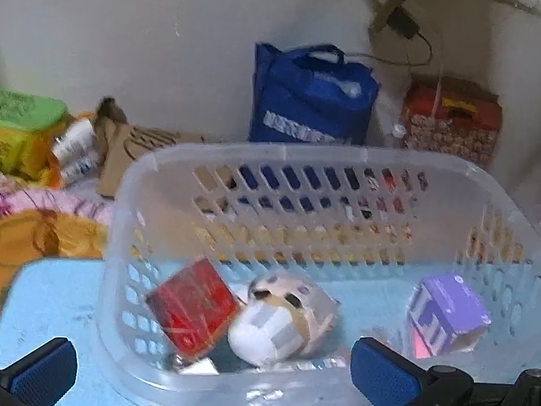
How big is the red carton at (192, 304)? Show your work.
Real span ≈ 4.9 cm
Endpoints: (172, 276), (218, 340)
Span in pixels = √((218 - 172)² + (340 - 276)²) = 79 px
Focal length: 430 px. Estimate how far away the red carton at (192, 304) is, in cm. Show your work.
Depth = focal length × real span / span in pixels = 430 × 4.9 / 79 = 26.7 cm
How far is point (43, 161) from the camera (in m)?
0.93
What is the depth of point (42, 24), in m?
0.84
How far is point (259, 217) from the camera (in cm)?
33.4
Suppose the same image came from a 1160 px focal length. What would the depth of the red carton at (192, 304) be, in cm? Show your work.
Depth = focal length × real span / span in pixels = 1160 × 4.9 / 79 = 71.9 cm
